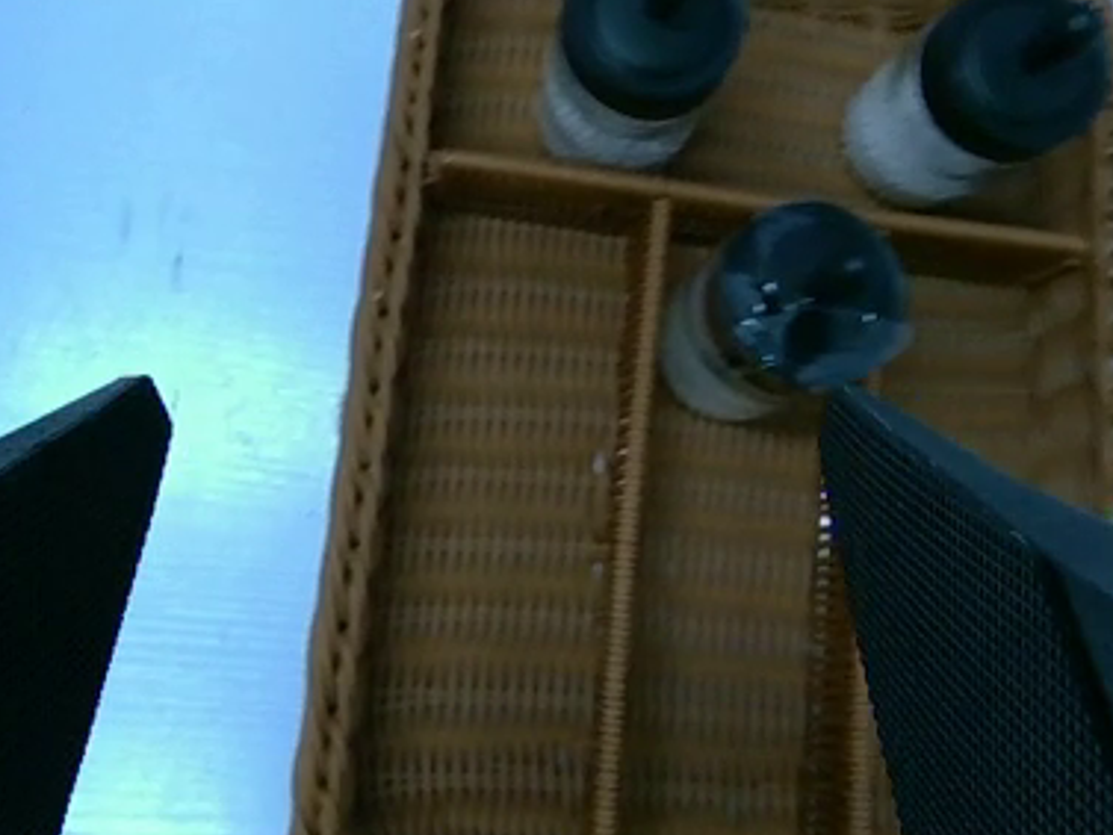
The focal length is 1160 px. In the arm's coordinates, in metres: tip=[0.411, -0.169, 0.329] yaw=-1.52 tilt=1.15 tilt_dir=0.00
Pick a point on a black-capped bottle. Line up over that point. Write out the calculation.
Black-capped bottle: at (1005, 81)
Where the gripper would land: (433, 519)
Error right in the image ≈ 0.185 m
Error up in the image ≈ 0.143 m
Image right, in the arm's axes = (cos(yaw), sin(yaw)) = (cos(-1.52), sin(-1.52)) = (0.051, -0.999)
Image up, in the arm's axes = (-sin(yaw), cos(yaw)) = (0.999, 0.051)
Move = error right * image right + error up * image up = 0.185 * (0.051, -0.999) + 0.143 * (0.999, 0.051) = (0.152, -0.178) m
Goal = tip + move = (0.411, -0.169) + (0.152, -0.178) = (0.563, -0.347) m
Length of the move = sqrt(0.152^2 + (-0.178)^2) = 0.234 m
Already lined up (within 0.02 m)? 0.234 >= 0.02, so no
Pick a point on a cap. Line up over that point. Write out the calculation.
Cap: at (650, 1)
Where the gripper would land: (433, 519)
Error right in the image ≈ 0.061 m
Error up in the image ≈ 0.158 m
Image right, in the arm's axes = (cos(yaw), sin(yaw)) = (cos(-1.52), sin(-1.52)) = (0.051, -0.999)
Image up, in the arm's axes = (-sin(yaw), cos(yaw)) = (0.999, 0.051)
Move = error right * image right + error up * image up = 0.061 * (0.051, -0.999) + 0.158 * (0.999, 0.051) = (0.161, -0.053) m
Goal = tip + move = (0.411, -0.169) + (0.161, -0.053) = (0.572, -0.222) m
Length of the move = sqrt(0.161^2 + (-0.053)^2) = 0.169 m
Already lined up (within 0.02 m)? 0.169 >= 0.02, so no
